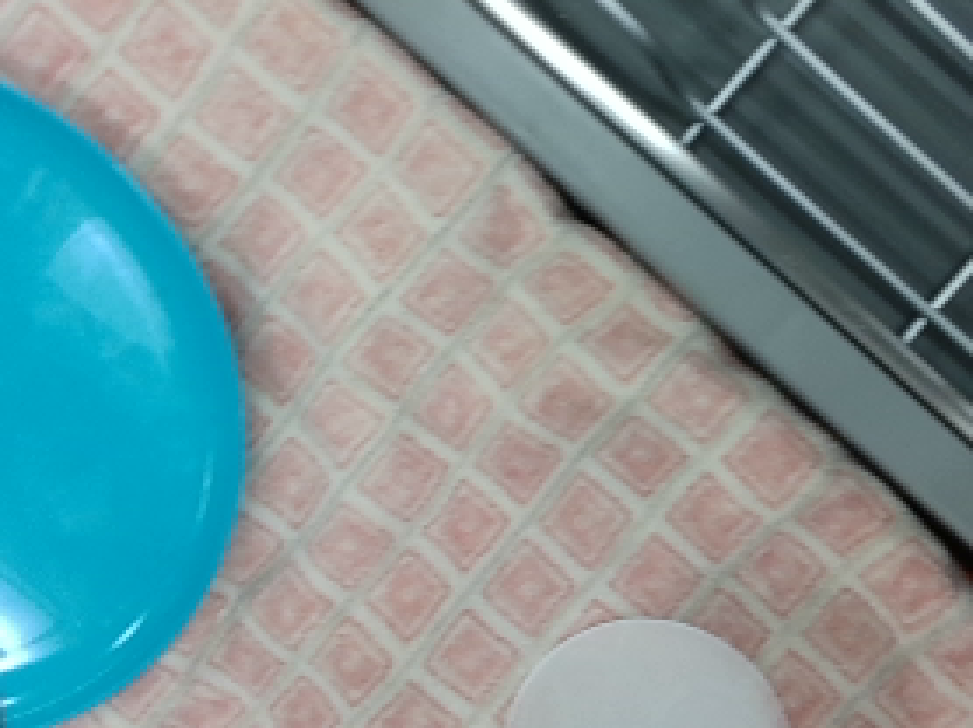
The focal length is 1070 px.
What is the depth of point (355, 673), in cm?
27.0
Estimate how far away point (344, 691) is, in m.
0.272
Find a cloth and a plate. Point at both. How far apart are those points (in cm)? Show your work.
Cloth: at (512, 453), depth ≈ 26.8 cm
Plate: at (124, 421), depth ≈ 26.5 cm
Gap across the image ≈ 9.5 cm
Depth gap = 26.8 − 26.5 = 0.3 cm
Distance = √(gap across the image² + depth gap²) = √(9.5² + 0.3²) = 9.5 cm
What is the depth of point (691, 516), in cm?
26.2
